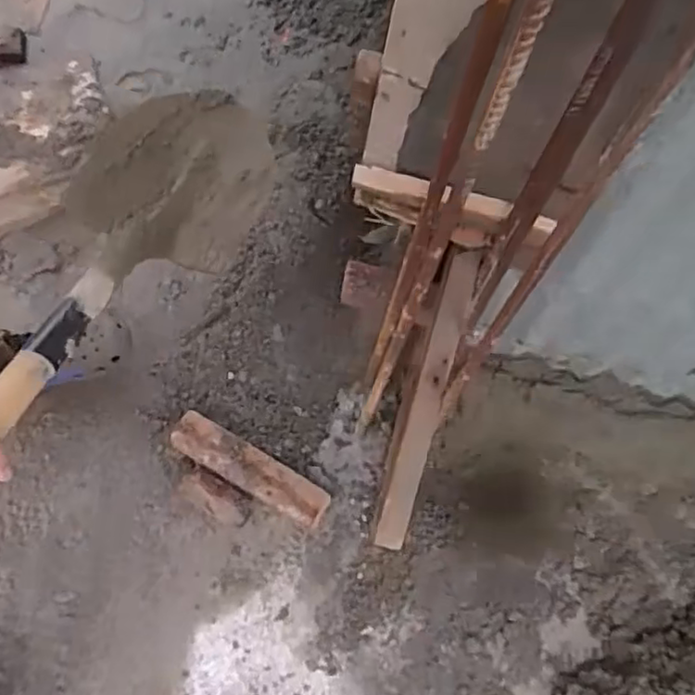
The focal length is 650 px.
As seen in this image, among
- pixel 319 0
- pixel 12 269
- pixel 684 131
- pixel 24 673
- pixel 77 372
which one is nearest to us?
pixel 684 131

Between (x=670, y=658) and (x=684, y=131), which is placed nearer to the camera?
(x=684, y=131)

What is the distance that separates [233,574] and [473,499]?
43.2 centimetres

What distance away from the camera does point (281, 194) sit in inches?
51.74

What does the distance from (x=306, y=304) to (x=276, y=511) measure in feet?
1.285

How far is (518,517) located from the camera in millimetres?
1151

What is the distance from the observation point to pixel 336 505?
1.144 metres

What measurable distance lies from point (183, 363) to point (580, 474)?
0.756 m

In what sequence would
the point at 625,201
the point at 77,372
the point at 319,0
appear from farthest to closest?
the point at 319,0 > the point at 77,372 > the point at 625,201

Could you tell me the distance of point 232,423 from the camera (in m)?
1.171

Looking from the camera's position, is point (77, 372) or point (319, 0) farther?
point (319, 0)

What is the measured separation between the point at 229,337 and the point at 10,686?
0.647m

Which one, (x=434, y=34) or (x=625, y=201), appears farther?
(x=625, y=201)

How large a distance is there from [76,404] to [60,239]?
340 millimetres

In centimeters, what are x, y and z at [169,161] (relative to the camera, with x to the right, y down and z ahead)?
(-23.6, -24.6, 86.5)

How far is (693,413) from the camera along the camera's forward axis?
1158 mm

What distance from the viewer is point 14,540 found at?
1070 mm

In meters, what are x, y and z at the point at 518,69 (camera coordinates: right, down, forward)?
(0.117, -0.190, 0.449)

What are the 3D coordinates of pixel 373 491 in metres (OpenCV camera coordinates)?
(0.047, 0.254, 1.154)

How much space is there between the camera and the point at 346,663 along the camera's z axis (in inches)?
40.81

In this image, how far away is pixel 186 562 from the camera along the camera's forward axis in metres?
1.084

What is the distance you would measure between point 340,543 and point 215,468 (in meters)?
0.249

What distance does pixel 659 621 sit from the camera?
1.072 meters
